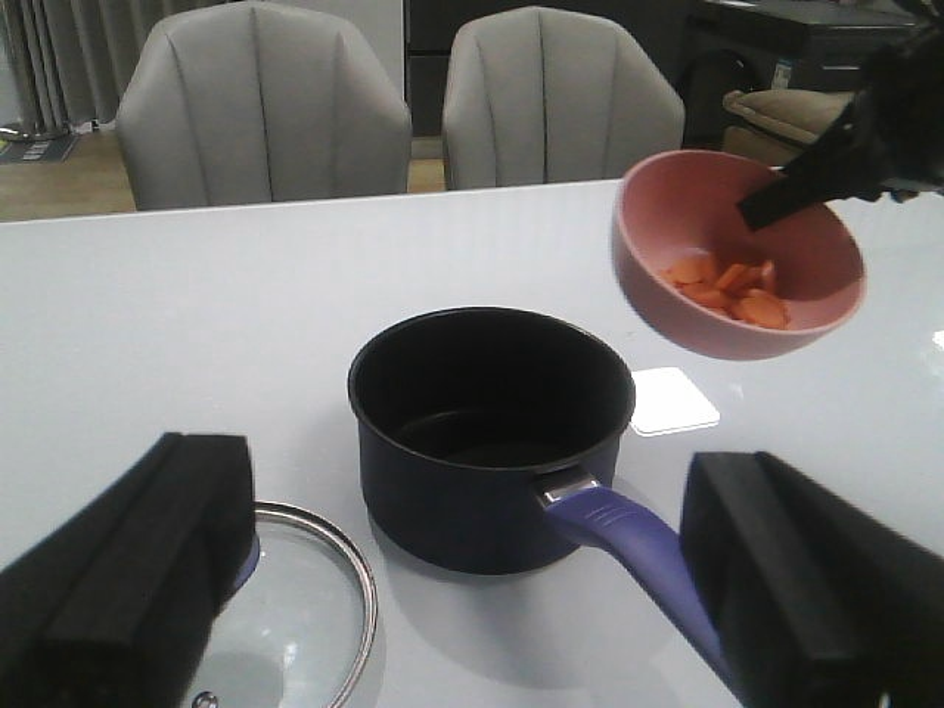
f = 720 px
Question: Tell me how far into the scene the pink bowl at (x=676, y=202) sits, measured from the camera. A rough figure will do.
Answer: The camera is 42 cm from the pink bowl at (x=676, y=202).

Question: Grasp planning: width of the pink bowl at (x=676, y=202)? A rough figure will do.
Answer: I'd estimate 13 cm.

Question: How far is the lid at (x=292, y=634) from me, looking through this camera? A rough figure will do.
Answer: It's roughly 38 cm from the lens.

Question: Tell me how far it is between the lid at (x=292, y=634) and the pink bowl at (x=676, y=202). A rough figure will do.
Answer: About 32 cm apart.

